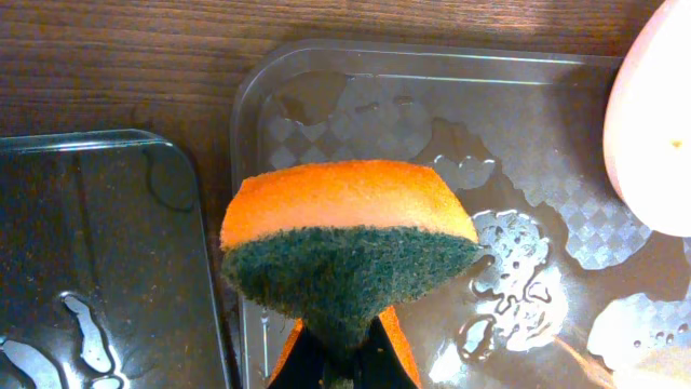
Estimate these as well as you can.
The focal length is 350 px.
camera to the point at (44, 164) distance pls 18.0 cm
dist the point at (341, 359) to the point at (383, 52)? 17.2 cm
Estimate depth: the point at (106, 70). 17.8 cm
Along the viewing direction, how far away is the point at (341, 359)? 7.6 cm
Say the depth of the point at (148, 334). 20.7 cm
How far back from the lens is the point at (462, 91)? 21.4 cm
